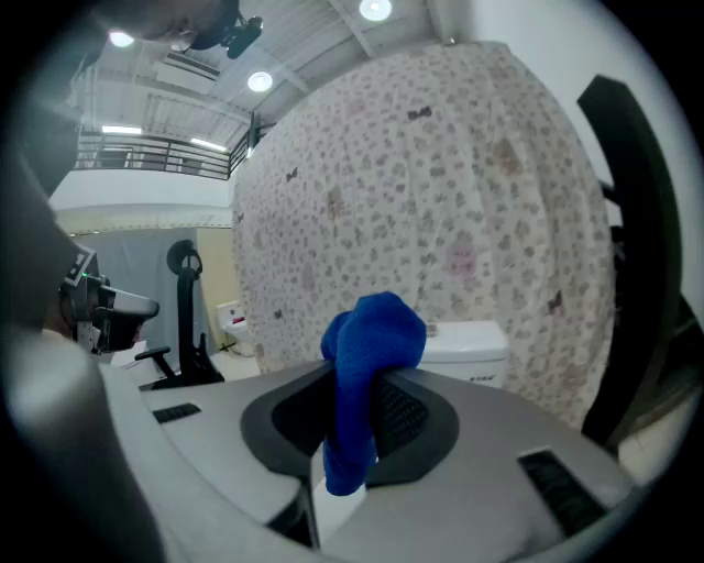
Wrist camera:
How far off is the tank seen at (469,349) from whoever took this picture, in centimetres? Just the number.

25.6

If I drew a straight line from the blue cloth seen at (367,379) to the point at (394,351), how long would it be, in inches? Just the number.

0.9

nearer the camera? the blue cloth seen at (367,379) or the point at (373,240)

blue cloth seen at (367,379)

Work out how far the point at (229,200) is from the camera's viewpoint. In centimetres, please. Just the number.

262.2

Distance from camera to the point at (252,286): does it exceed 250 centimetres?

no

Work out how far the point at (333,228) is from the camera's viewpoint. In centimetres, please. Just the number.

61.6

